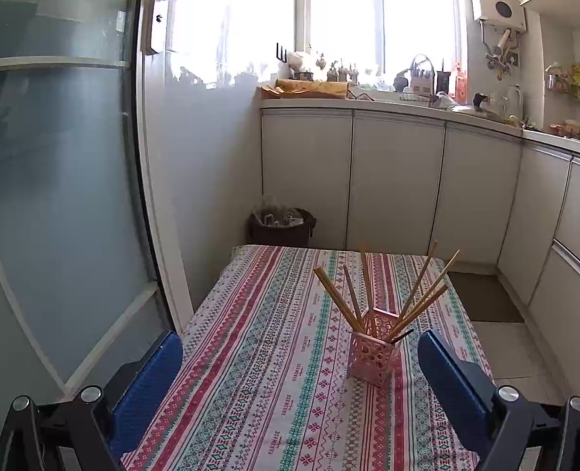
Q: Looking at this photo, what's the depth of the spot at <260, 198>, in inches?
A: 53 in
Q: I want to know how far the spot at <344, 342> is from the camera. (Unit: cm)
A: 52 cm
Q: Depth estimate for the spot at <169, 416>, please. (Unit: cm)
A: 35 cm
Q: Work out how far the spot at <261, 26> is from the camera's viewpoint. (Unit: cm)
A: 105 cm
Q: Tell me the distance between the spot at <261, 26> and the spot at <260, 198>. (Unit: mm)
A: 819 mm
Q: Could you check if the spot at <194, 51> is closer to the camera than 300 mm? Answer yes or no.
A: No
